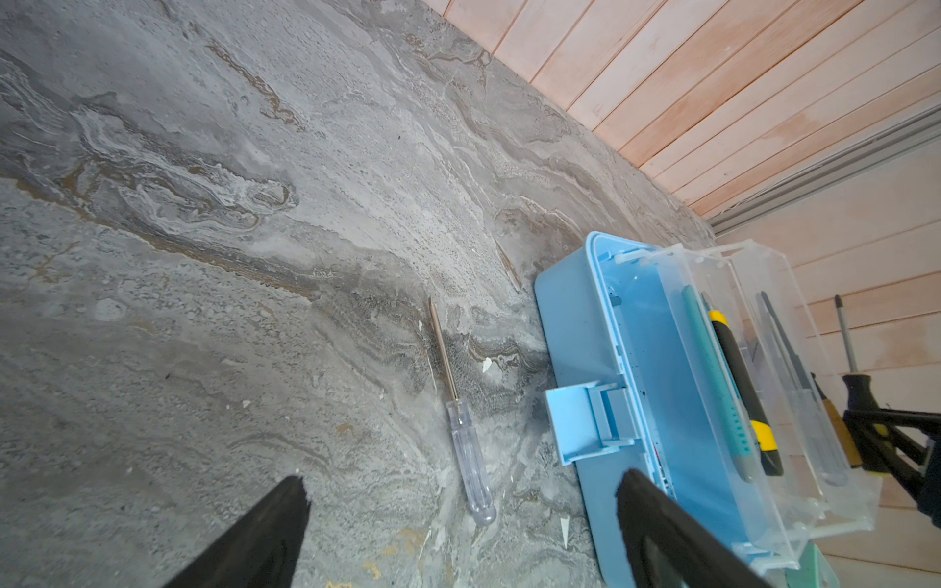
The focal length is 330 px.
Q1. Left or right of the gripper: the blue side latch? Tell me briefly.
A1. Right, that's it.

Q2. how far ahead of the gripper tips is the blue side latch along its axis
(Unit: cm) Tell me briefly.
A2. About 12.5 centimetres along the axis.

